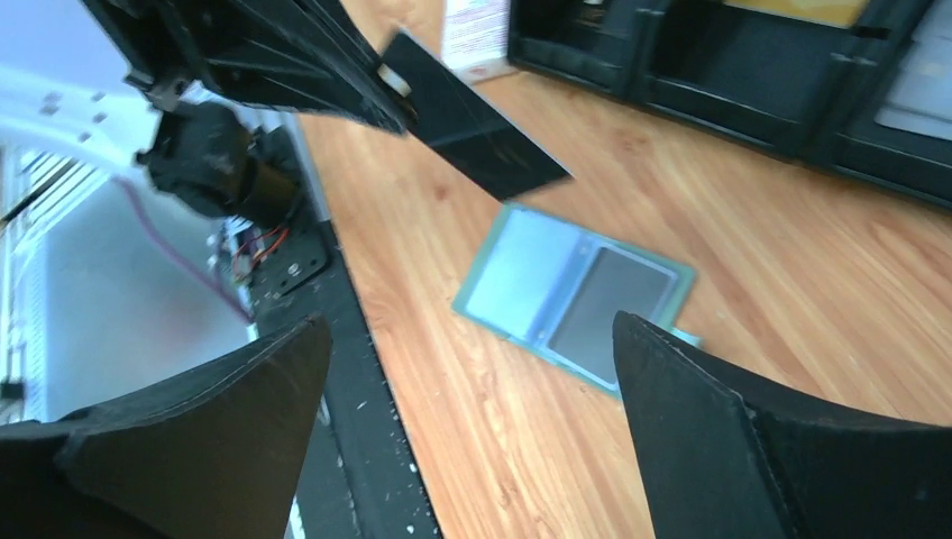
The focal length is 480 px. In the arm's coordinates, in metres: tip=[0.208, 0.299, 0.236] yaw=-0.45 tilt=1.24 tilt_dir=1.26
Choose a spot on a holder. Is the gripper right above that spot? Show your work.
Holder: pixel (528, 270)
Going straight down, the gripper lands at: (587, 386)
Offset right in the picture ~ -0.035 m
Offset up in the picture ~ 0.089 m
Picture right, in the arm's axes = (cos(yaw), sin(yaw)) = (cos(-0.45), sin(-0.45)) = (0.900, -0.435)
Picture up, in the arm's axes = (-sin(yaw), cos(yaw)) = (0.435, 0.900)
Move = offset right * picture right + offset up * picture up = -0.035 * (0.900, -0.435) + 0.089 * (0.435, 0.900) = (0.007, 0.095) m
Target = tip + move = (0.208, 0.299) + (0.007, 0.095) = (0.215, 0.394) m
Distance to move = sqrt(0.007**2 + 0.095**2) = 0.095 m
Lined up (within 0.02 m)? 0.095 >= 0.02, so no
